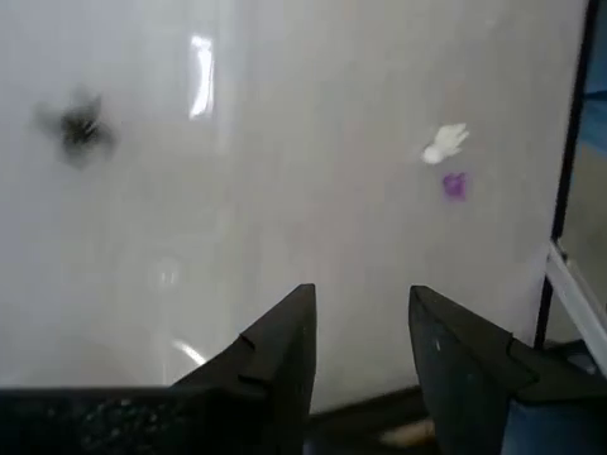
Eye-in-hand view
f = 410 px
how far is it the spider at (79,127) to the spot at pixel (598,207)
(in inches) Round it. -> 64 in
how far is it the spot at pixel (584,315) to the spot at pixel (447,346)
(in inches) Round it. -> 13 in
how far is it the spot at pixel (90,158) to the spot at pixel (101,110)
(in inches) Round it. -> 1 in
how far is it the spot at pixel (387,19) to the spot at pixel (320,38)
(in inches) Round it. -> 2 in
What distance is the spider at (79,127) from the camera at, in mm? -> 198 mm
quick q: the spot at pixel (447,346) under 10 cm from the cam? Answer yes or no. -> Yes
